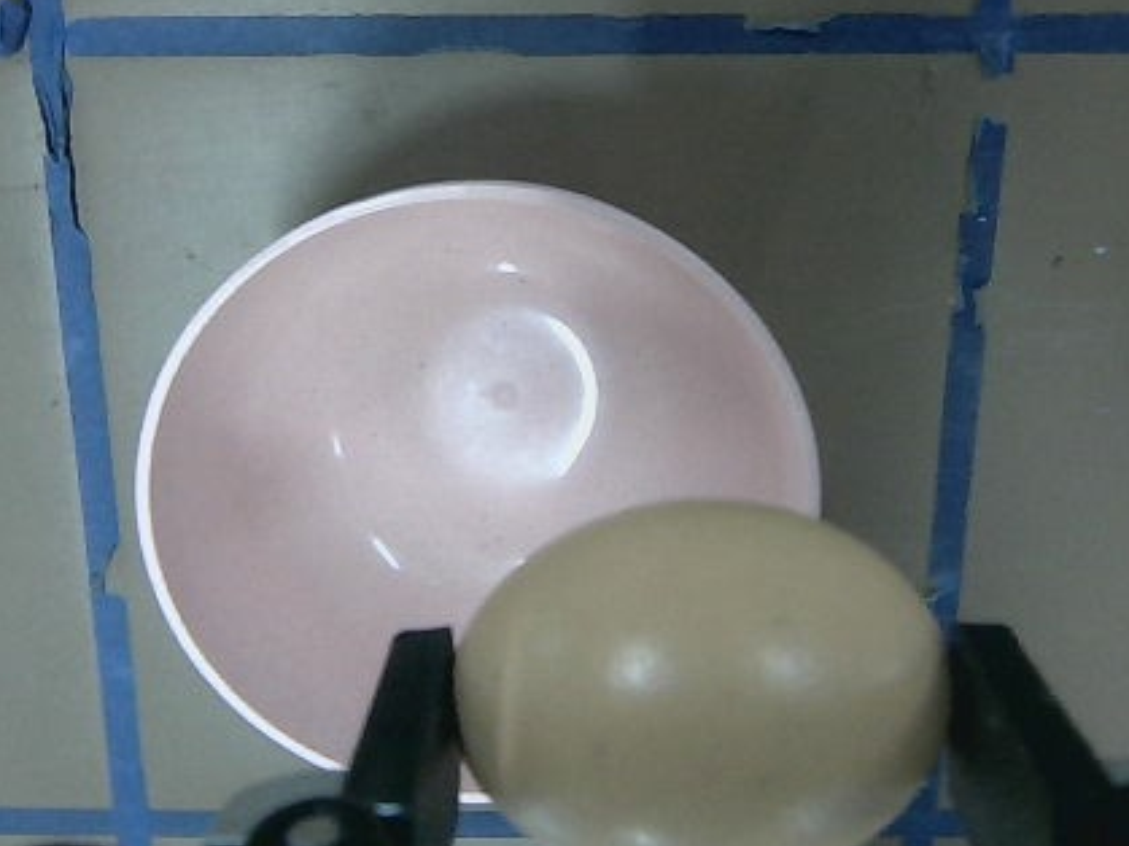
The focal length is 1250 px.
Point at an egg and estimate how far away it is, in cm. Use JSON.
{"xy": [704, 685], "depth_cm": 13.1}
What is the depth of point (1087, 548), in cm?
35.5
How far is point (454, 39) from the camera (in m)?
0.315
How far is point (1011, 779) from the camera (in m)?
0.127
